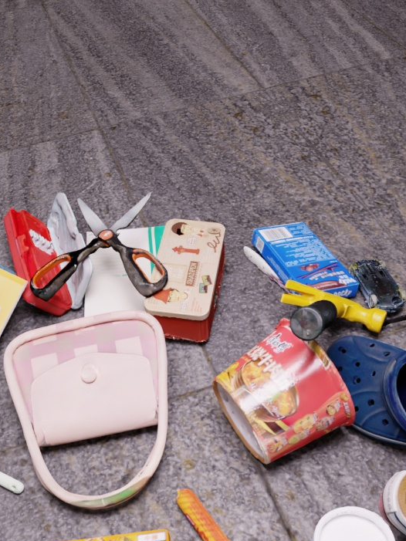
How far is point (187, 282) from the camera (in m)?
0.920
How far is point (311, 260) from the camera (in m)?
0.984
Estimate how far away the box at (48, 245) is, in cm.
102.3
